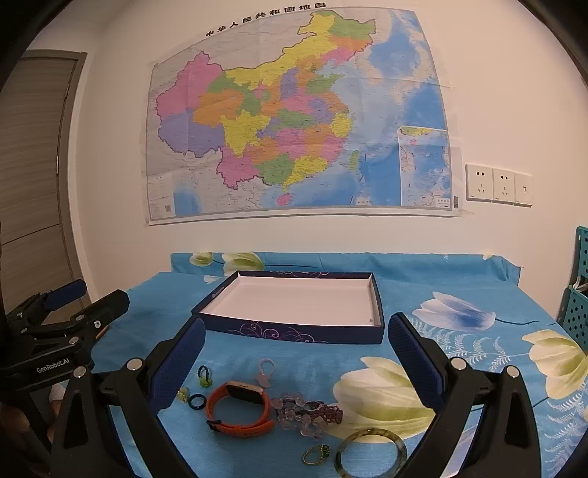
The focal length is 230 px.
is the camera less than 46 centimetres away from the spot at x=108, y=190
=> no
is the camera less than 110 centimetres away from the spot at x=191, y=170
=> yes
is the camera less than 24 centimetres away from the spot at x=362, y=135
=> no
